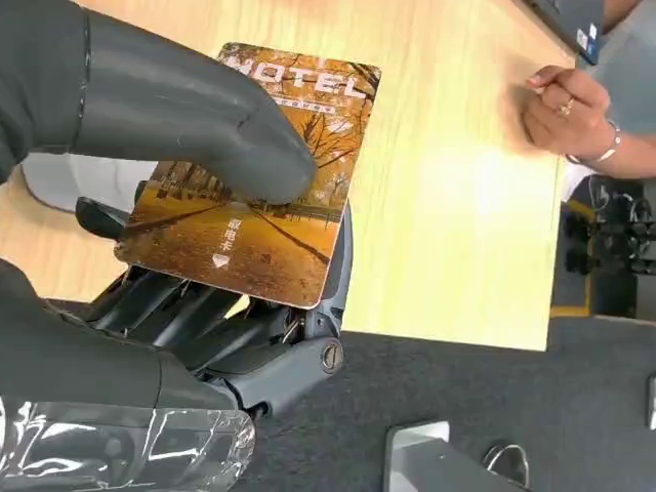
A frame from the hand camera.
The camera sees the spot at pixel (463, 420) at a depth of 168 centimeters.
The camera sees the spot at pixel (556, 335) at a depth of 213 centimeters.
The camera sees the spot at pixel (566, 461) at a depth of 220 centimeters.
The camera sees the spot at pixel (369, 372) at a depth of 138 centimeters.
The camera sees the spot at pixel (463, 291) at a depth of 43 centimeters.
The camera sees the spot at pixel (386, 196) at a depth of 37 centimeters.
